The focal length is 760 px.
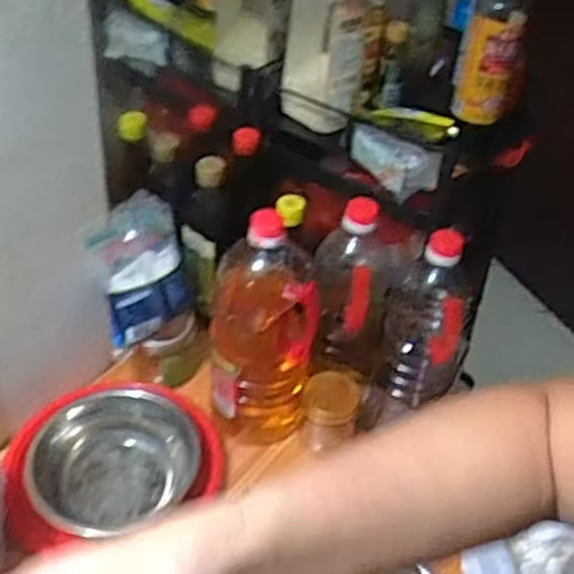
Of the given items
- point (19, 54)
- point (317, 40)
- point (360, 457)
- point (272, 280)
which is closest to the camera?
point (360, 457)

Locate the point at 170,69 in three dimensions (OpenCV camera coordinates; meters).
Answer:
(-0.148, -0.278, 0.964)

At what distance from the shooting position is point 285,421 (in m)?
0.857

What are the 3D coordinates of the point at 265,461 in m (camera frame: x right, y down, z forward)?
(-0.023, 0.191, 0.841)

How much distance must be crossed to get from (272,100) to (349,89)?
11.1 cm

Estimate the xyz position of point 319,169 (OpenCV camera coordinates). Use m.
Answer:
(0.039, -0.139, 0.891)

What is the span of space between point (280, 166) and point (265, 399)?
270mm

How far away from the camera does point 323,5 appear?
80.2cm

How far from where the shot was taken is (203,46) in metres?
0.943

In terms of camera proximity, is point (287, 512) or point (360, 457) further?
point (360, 457)

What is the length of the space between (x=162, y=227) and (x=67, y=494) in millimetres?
296

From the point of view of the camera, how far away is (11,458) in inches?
29.23

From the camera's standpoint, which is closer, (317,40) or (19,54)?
(19,54)

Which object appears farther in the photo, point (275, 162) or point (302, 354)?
point (275, 162)

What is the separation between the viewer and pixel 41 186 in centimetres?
72.8

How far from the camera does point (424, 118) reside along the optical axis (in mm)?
772

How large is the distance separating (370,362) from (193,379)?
0.672ft

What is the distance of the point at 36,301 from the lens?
2.485ft

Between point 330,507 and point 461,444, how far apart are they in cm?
8.7

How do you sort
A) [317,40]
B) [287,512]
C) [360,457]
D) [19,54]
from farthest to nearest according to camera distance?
1. [317,40]
2. [19,54]
3. [360,457]
4. [287,512]

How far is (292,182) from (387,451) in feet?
1.856

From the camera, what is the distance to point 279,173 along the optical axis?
0.893 meters

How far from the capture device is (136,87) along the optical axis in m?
0.987
